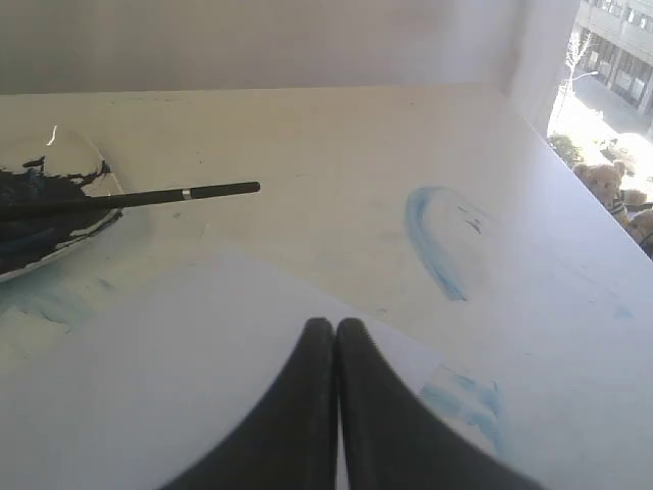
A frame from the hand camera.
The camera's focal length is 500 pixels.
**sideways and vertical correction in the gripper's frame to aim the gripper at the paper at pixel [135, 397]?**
The in-plane displacement from the gripper axis to the paper at pixel [135, 397] amounts to 11.1cm to the left and 12.5cm down.

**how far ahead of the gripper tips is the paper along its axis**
The forward offset of the paper from the gripper's fingertips along the gripper's pointing direction is 14.2cm.

